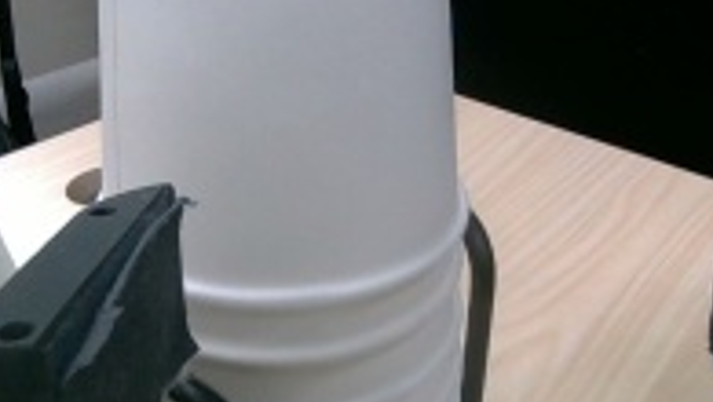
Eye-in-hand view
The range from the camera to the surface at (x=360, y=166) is 16 centimetres.
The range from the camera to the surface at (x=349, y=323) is 17 centimetres.
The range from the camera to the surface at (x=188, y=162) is 15 centimetres.
